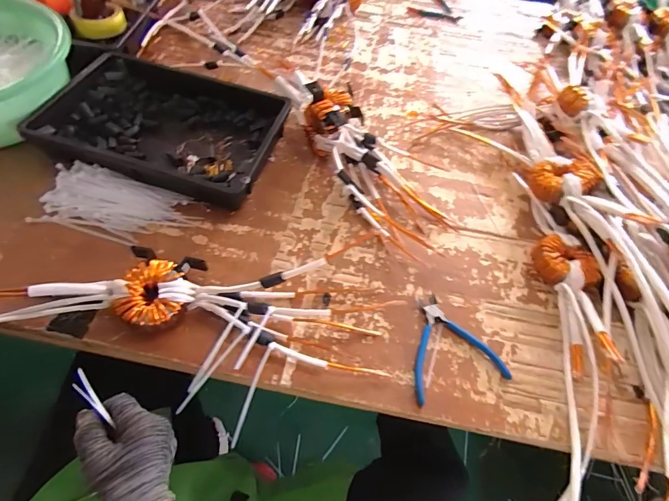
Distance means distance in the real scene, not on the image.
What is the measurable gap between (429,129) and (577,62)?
36.4 centimetres

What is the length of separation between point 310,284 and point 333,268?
4.6 centimetres

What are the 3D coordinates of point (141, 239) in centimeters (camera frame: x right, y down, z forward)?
(-28.8, -1.7, 56.0)

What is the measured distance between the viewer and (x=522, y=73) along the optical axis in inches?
33.82

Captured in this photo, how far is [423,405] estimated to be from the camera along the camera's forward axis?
1.512 ft

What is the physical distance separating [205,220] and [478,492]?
104.1 cm

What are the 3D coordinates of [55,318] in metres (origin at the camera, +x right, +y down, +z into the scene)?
(-0.349, 0.085, 0.468)

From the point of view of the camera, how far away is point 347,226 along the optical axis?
0.608 meters

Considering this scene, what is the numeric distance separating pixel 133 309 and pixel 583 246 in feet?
2.090

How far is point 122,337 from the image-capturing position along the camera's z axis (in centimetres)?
47.4

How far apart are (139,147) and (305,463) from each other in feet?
3.028

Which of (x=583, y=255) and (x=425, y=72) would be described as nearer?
(x=583, y=255)

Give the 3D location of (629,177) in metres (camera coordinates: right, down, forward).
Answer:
(0.492, -0.122, 0.624)

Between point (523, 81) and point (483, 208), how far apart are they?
419 millimetres

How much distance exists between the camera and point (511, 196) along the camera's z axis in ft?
2.211

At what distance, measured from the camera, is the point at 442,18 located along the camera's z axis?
1004mm

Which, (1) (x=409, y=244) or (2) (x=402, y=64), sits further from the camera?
(2) (x=402, y=64)

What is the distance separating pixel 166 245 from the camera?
22.05 inches

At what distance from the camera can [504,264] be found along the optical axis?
1.956ft

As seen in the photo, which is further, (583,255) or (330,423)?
(330,423)

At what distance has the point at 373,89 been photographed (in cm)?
81.8

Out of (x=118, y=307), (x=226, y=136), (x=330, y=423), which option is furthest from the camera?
(x=330, y=423)

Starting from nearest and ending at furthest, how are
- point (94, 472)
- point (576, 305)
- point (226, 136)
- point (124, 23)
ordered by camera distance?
point (94, 472), point (576, 305), point (226, 136), point (124, 23)
